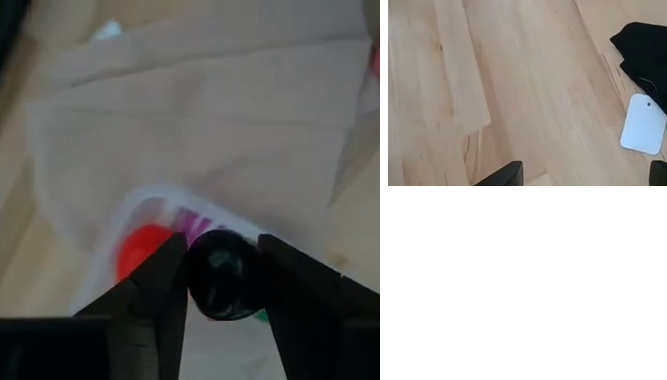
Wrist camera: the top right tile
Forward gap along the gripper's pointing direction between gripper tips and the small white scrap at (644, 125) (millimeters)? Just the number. 143
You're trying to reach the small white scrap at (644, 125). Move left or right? right
